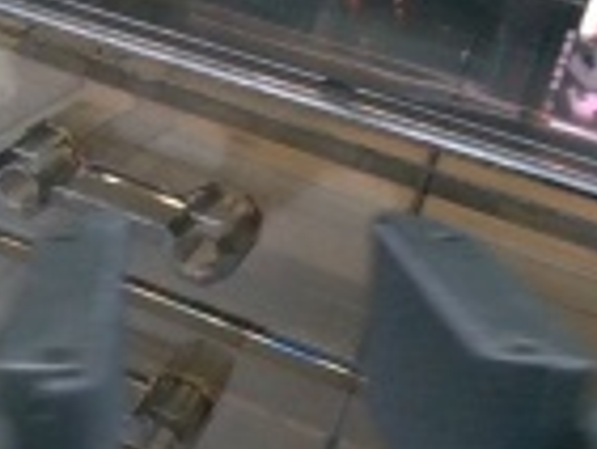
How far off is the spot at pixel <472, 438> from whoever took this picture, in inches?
About 3.1 in.
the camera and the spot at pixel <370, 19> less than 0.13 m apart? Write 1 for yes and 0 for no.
0
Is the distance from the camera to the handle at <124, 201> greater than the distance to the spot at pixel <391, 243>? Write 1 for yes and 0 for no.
1
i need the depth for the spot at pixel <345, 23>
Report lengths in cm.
Depth: 23.9 cm.
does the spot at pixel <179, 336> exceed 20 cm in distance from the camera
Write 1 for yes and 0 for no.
0
